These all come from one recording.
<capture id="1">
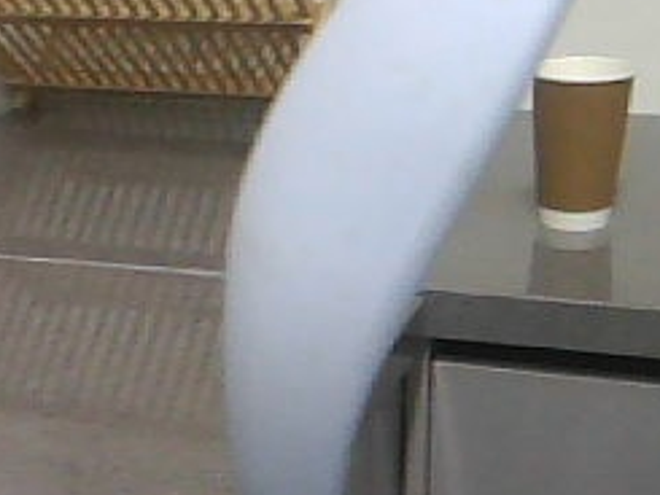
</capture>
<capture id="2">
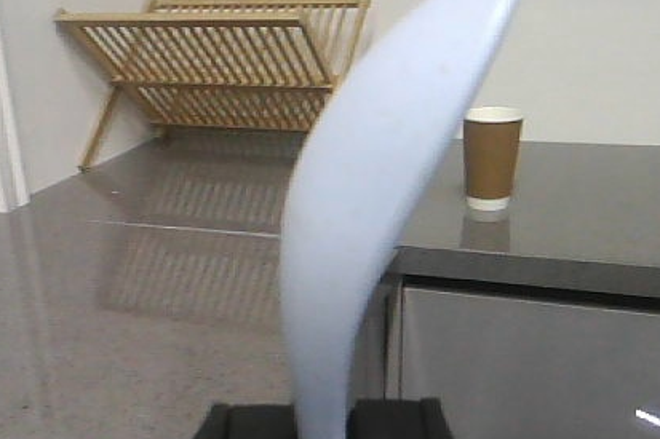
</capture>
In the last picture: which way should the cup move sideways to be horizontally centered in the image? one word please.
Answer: Left.
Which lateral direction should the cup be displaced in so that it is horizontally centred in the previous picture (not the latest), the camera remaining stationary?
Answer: Left.
